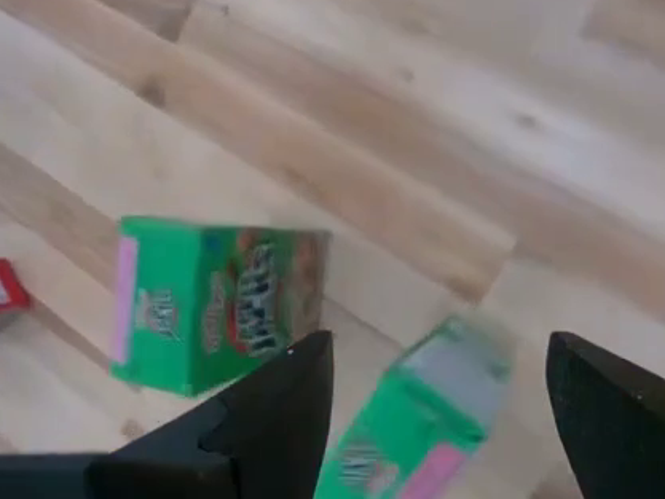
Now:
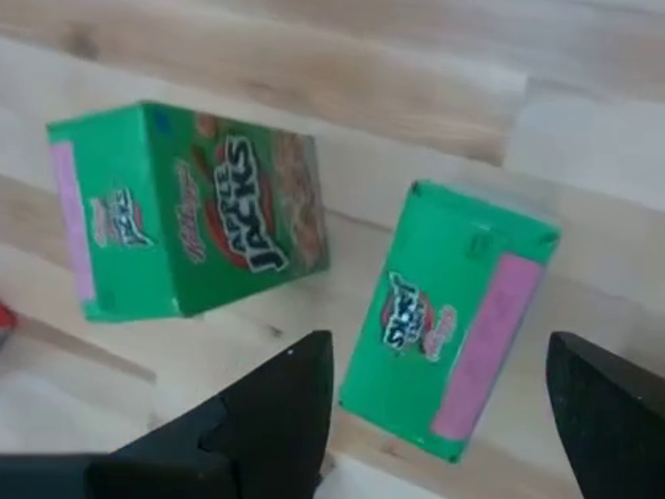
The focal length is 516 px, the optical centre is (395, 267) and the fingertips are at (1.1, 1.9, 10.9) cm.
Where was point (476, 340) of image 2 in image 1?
[406, 494]
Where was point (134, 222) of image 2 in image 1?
[170, 318]
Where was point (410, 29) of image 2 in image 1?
[432, 173]
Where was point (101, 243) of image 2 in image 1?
[140, 325]
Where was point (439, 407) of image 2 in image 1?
out of view
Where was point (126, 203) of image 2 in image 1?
[168, 302]
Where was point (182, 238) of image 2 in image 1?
[204, 335]
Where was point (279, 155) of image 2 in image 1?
[298, 255]
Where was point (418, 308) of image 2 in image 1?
[373, 458]
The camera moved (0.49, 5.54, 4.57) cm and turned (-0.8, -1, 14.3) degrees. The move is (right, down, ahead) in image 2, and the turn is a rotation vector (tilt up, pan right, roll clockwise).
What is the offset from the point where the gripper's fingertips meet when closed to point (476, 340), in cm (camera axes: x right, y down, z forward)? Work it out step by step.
Match in image 1: (406, 494)
Lens distortion: small
Without the rotation = (406, 494) rotated by (0.8, 1, -14.3) degrees = (469, 475)
Parallax in y = 475 - 340 = 135 px
Pixels from centre = 475 - 267 = 208 px
Depth = (focal length * move down - pixels from centre * move ahead) / parallax = (516 * 5.54 - 208 * 4.57) / 135 = (2858.64 - 950.56) / 135 = 1908.08 / 135 = 14.1 cm
Right of the camera = (x - centre x) * depth / focal length = (476 - 395) * 14.1 / 516 = 2.2 cm
Down from the camera = (y - centre y) * depth / focal length = (340 - 267) * 14.1 / 516 = 2.0 cm
Offset = (right, down, depth) - fingertips = (2.2, 2.0, 14.1) - (1.1, 1.9, 10.9) = (1.1, 0.1, 3.2) cm
Between the fingers? no
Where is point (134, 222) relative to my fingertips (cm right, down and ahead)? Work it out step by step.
Match in image 1: (170, 318)
Lens distortion: small
Without the rotation = (170, 318) rotated by (0.8, 1, -14.3) degrees = (199, 363)
Parallax in y = 363 - 222 = 141 px
Pixels from centre = 363 - 267 = 96 px
Depth = (focal length * move down - pixels from centre * move ahead) / parallax = (516 * 5.54 - 96 * 4.57) / 141 = (2858.64 - 438.72) / 141 = 2419.92 / 141 = 17.2 cm
Right of the camera = (x - centre x) * depth / focal length = (134 - 395) * 17.2 / 516 = -8.7 cm
Down from the camera = (y - centre y) * depth / focal length = (222 - 267) * 17.2 / 516 = -1.5 cm
Offset = (right, down, depth) - fingertips = (-8.7, -1.5, 17.2) - (1.1, 1.9, 10.9) = (-9.8, -3.4, 6.3) cm
Between the fingers? no
